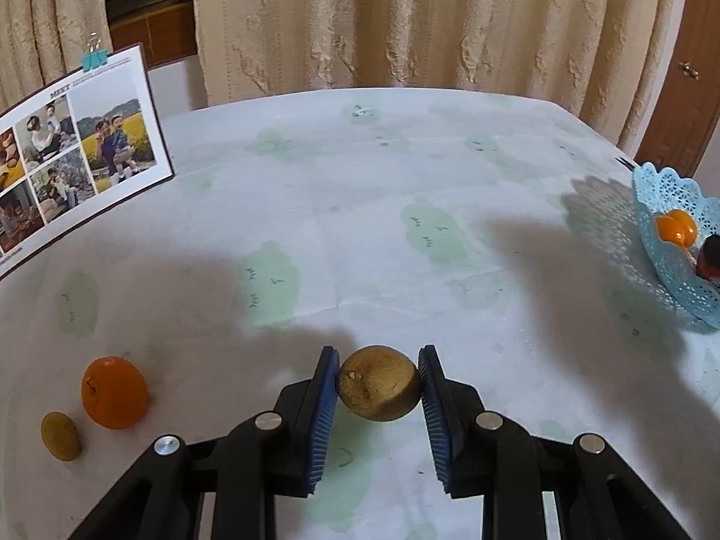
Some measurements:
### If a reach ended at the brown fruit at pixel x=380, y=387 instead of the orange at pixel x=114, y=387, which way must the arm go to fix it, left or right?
left

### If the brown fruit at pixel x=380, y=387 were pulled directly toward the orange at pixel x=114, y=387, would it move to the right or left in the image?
left

